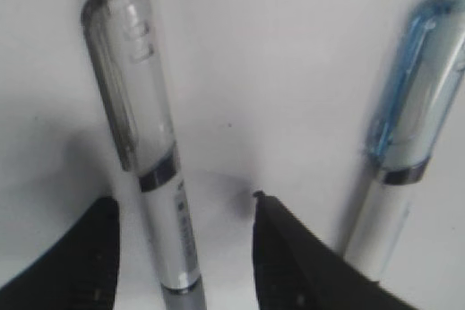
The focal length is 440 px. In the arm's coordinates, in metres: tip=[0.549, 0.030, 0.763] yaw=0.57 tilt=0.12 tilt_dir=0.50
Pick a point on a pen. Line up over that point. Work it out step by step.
Pen: at (422, 86)
Spot straight below the gripper: (187, 228)
Offset right in the picture ~ 0.059 m
Offset up in the picture ~ 0.039 m
Picture right, in the arm's axes = (cos(yaw), sin(yaw)) = (cos(0.57), sin(0.57)) = (0.842, 0.540)
Picture up, in the arm's axes = (-sin(yaw), cos(yaw)) = (-0.540, 0.842)
Move = offset right * picture right + offset up * picture up = 0.059 * (0.842, 0.540) + 0.039 * (-0.540, 0.842) = (0.029, 0.065) m
New position = tip + move = (0.549, 0.030) + (0.029, 0.065) = (0.578, 0.095) m
Distance to move = sqrt(0.029**2 + 0.065**2) = 0.071 m
Already lined up (within 0.02 m)? 0.071 >= 0.02, so no
